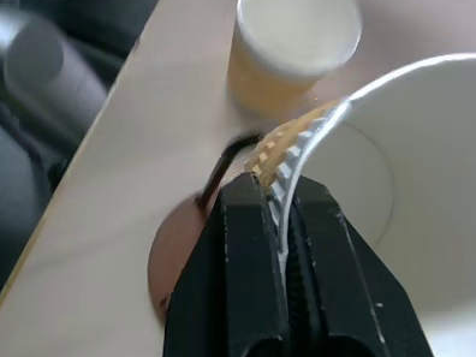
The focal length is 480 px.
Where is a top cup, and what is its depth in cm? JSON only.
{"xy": [297, 24], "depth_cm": 28.2}
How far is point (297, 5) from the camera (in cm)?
28.7
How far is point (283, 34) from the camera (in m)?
0.273
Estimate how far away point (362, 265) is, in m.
0.066
